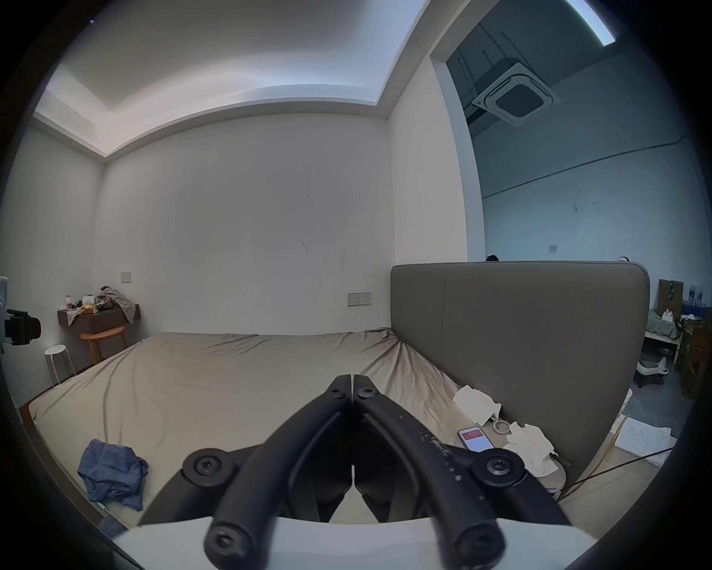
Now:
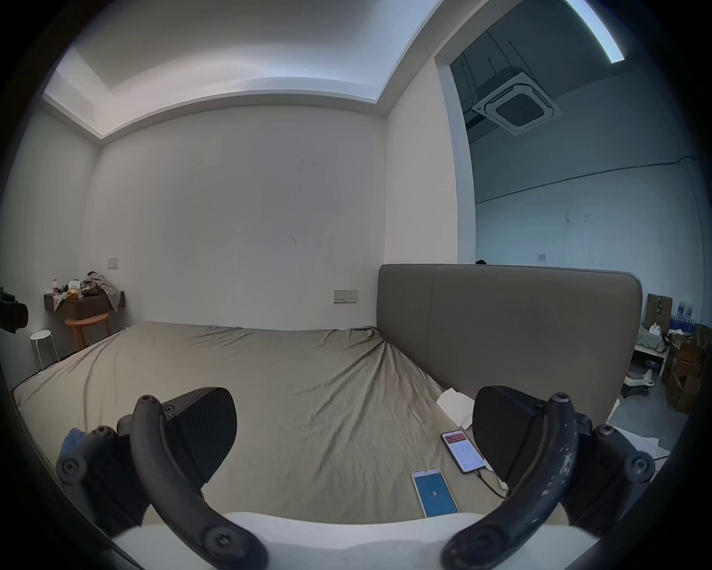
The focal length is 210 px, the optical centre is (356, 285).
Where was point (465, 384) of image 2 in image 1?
[479, 381]
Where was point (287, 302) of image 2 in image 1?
[302, 307]
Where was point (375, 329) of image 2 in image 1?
[390, 330]
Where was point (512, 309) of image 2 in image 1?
[523, 305]
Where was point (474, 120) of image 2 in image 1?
[474, 114]
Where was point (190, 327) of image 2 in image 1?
[206, 337]
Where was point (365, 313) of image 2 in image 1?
[379, 315]
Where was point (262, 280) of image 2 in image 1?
[276, 287]
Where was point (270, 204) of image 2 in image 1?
[279, 212]
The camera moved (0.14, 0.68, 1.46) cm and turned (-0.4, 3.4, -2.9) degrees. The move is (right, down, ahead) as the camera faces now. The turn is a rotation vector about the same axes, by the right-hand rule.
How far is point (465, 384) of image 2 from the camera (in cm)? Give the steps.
In image 1: (479, 381)
Lens distortion: too large to triangulate
Estimated depth: about 61.8 cm
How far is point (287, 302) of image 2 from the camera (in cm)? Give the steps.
In image 1: (302, 307)
Lens distortion: small
Corrected for the turn = (302, 307) rotated by (0.4, -3.4, 2.9) degrees = (288, 303)
Disparity in x = 288 - 287 = 1 px, too small to triangulate
Estimated depth: about 147.0 cm
